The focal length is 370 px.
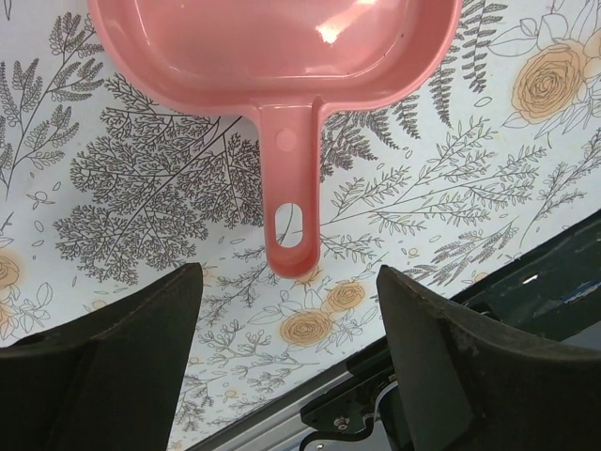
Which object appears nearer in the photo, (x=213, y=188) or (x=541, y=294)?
(x=213, y=188)

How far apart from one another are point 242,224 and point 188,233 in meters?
0.033

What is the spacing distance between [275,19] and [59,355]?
0.503 feet

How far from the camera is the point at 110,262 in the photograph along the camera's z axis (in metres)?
0.221

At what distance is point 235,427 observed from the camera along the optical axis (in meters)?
0.347

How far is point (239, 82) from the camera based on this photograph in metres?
0.171

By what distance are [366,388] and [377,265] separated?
0.141 metres

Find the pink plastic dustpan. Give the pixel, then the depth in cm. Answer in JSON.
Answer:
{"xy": [283, 56], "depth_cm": 16.8}

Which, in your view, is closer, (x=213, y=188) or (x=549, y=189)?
(x=213, y=188)

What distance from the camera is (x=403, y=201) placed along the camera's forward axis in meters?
0.225

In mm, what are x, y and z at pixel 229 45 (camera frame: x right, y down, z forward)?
(-28, -81, 163)

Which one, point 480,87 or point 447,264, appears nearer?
point 480,87

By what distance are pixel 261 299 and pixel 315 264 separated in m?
0.095

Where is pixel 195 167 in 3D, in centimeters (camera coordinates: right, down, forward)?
(-5.1, -3.2, 19.5)

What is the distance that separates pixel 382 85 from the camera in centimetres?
16.4

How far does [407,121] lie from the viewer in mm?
196

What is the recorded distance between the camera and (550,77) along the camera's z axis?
0.632ft

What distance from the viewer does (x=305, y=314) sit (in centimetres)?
26.9
